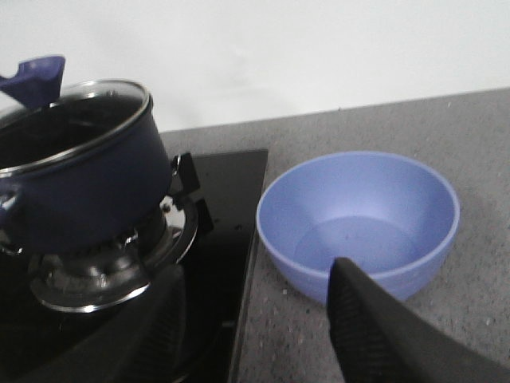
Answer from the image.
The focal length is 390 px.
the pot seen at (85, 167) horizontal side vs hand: left
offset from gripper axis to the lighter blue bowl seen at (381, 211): right 118 millimetres, then down 82 millimetres
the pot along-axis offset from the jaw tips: 183 millimetres
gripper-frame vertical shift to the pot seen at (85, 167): down 22 millimetres
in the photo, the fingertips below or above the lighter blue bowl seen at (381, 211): below
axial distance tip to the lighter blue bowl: 233 millimetres
